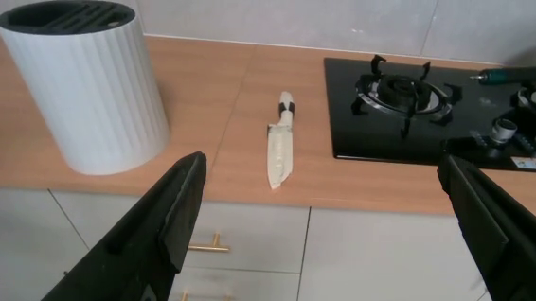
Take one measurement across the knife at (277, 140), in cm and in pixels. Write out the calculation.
Actual size ≈ 4.3 cm
Edges: (267, 140), (291, 141)
Apparent size = √((291 - 267)² + (141 - 140)²) = 24 px
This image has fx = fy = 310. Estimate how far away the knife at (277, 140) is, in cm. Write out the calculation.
Distance = focal length × actual size / apparent size = 310 × 4.3 / 24 = 55.5 cm
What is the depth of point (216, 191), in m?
0.463
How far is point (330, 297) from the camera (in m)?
0.806
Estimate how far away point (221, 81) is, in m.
0.693
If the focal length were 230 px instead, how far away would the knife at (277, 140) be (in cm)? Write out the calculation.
Distance = focal length × actual size / apparent size = 230 × 4.3 / 24 = 41.2 cm
